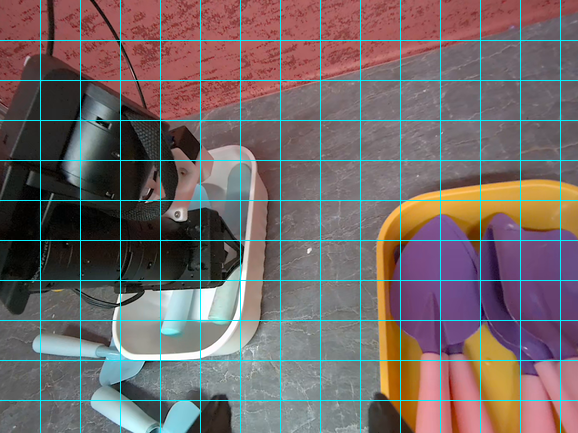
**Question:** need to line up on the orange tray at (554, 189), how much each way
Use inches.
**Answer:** 7.7in right; 1.1in up.

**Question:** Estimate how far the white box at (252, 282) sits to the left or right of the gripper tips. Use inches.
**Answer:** 1.9in left.

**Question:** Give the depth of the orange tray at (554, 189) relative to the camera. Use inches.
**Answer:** 8.6in.

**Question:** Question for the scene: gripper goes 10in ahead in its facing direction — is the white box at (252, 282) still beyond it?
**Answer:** Nope.

